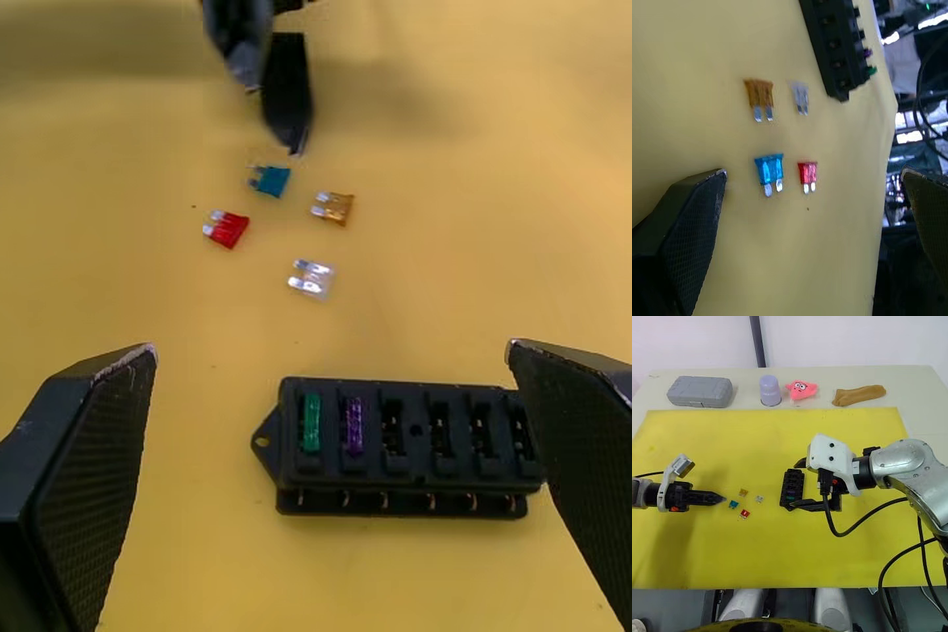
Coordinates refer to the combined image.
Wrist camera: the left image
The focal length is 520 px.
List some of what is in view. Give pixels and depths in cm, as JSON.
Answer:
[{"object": "purple fuse", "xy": [353, 422], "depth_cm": 18.5}, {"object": "green fuse", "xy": [311, 422], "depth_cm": 18.3}]

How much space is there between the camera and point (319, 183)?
269 mm

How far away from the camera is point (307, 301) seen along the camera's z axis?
0.236 meters

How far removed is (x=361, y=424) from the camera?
185mm

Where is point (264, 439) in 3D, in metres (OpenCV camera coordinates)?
(-0.020, 0.047, 0.199)

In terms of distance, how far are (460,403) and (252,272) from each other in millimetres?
108

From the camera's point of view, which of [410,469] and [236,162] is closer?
[410,469]

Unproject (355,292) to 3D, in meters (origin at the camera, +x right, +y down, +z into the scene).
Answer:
(0.017, -0.012, 0.242)

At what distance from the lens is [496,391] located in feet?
0.640

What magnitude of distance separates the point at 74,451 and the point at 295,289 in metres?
0.177

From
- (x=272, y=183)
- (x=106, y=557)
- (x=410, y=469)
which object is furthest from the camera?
(x=272, y=183)

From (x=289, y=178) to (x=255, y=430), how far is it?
13.4 cm

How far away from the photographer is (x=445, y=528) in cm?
19.7

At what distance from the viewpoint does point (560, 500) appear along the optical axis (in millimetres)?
90

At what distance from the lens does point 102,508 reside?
0.072 meters

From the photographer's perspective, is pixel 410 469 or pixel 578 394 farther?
pixel 410 469

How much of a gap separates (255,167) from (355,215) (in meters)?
0.057

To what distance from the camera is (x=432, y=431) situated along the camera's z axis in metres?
0.189
